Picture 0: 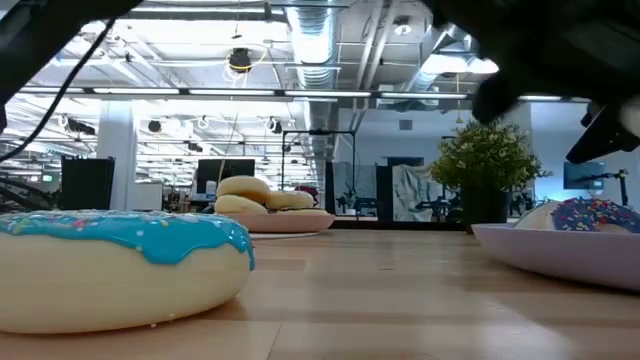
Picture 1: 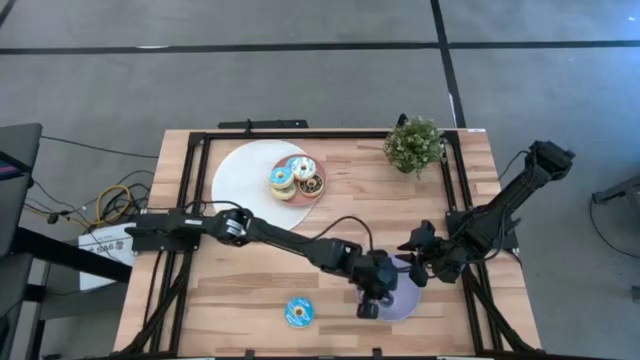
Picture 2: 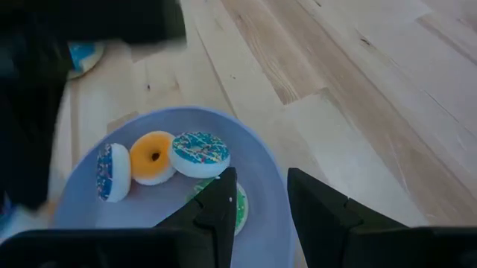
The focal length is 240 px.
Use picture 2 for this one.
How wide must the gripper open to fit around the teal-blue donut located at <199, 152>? 4.5 cm
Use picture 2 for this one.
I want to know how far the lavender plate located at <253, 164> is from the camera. 19.2 cm
